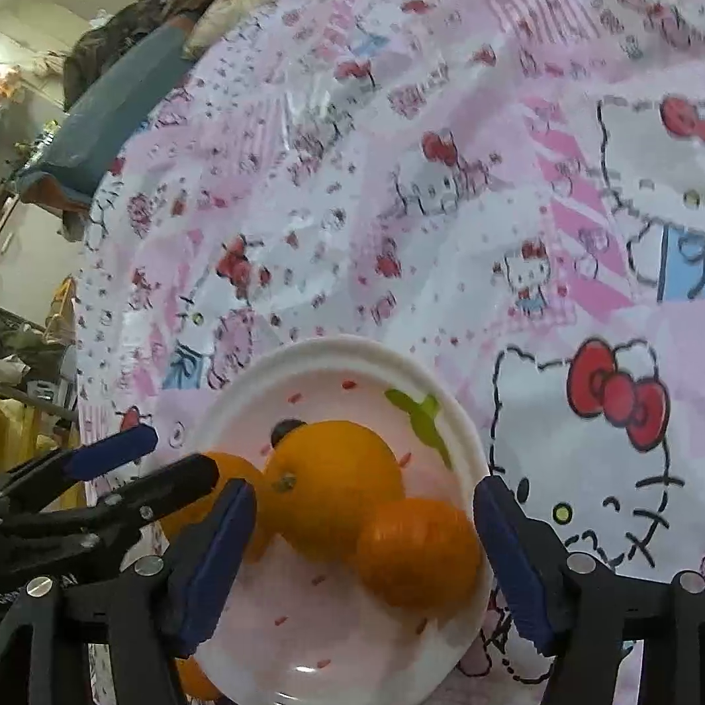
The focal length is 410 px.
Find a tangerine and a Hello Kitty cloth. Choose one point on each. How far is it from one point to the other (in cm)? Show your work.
Tangerine: pixel (327, 472), depth ≈ 15.2 cm
Hello Kitty cloth: pixel (610, 183), depth ≈ 15.6 cm
Gap in the image plane ≈ 18.8 cm
Depth gap = 15.6 − 15.2 = 0.4 cm
Straight-line distance = √(gap in the image plane² + depth gap²) = √(18.8² + 0.4²) = 18.8 cm
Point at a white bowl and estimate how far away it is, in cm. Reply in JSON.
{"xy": [305, 649], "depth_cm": 17.3}
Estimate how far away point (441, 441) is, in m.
0.167
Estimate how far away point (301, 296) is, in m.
0.236
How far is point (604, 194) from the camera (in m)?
0.157
